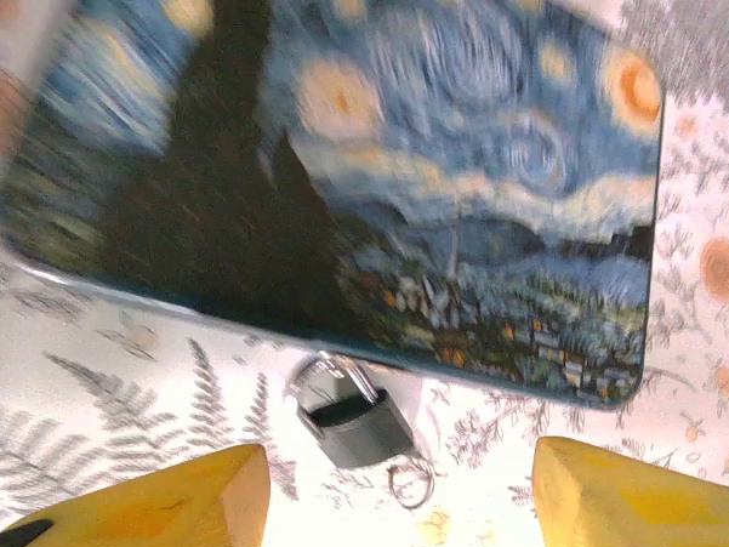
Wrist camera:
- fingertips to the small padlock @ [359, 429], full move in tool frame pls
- left by 0.5 in, down by 1.7 in and forward by 2.3 in
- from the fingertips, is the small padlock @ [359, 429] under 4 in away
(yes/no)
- yes
